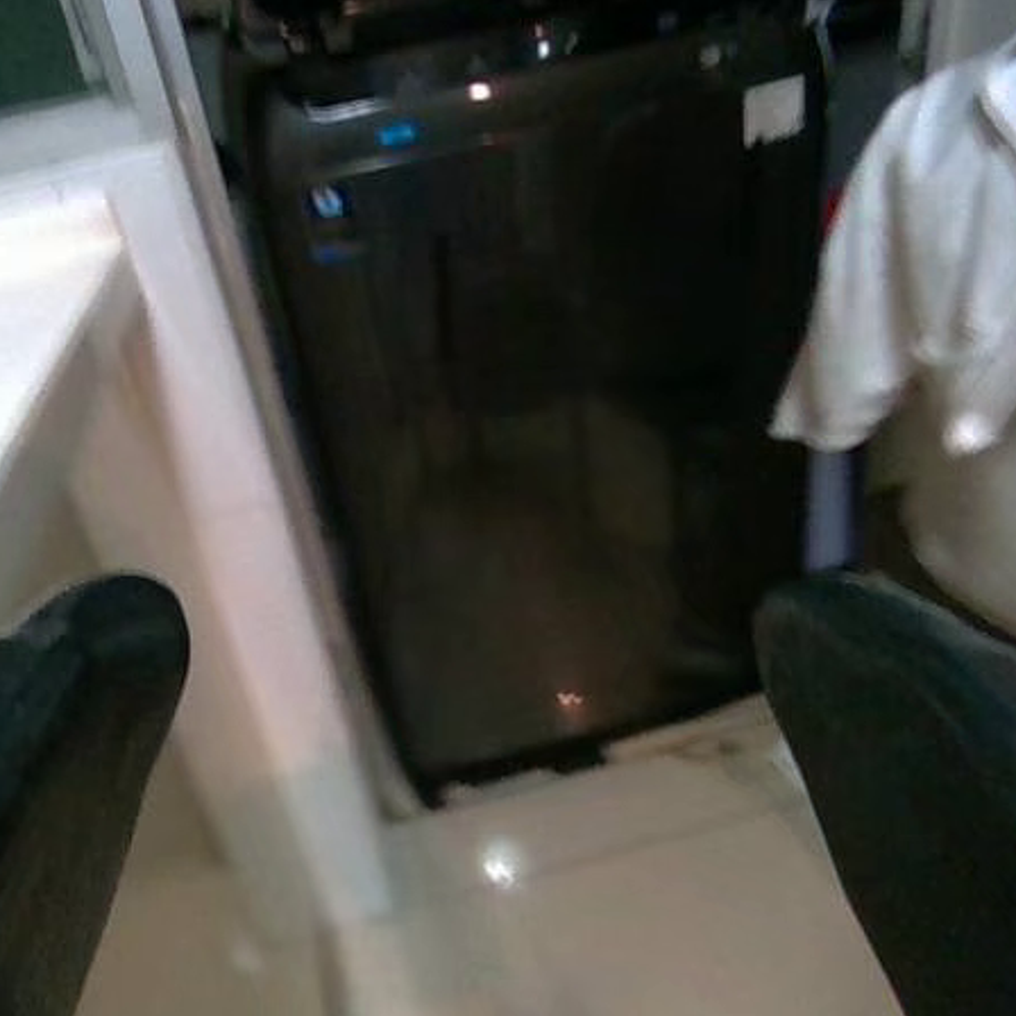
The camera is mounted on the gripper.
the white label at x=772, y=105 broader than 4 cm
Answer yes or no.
Yes.
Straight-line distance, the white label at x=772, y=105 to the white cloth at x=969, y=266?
About 36.3 cm.
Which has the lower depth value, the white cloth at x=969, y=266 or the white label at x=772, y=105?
The white cloth, it seems.
